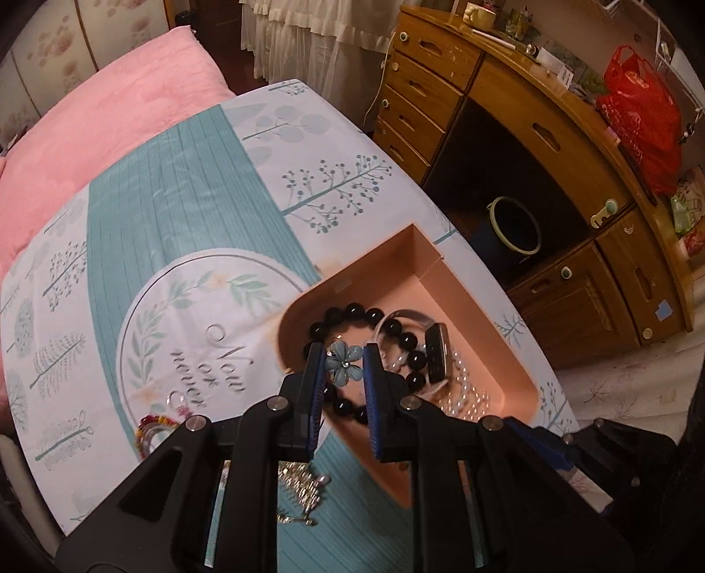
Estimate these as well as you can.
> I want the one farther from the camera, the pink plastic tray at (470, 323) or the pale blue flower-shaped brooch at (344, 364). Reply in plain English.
Between the pale blue flower-shaped brooch at (344, 364) and the pink plastic tray at (470, 323), the one that lies farther from the camera is the pink plastic tray.
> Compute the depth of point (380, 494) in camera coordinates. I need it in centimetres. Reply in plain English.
Point (380, 494) appears at a camera distance of 15.9 cm.
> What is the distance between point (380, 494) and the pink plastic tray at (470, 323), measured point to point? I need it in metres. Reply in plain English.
The pink plastic tray at (470, 323) lies at a distance from point (380, 494) of about 0.152 m.
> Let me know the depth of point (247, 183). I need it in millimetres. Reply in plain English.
Relative to the camera, point (247, 183) sits at a depth of 252 mm.
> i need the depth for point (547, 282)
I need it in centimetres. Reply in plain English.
Point (547, 282) is at a depth of 66.8 cm.
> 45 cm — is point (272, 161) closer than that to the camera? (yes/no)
yes
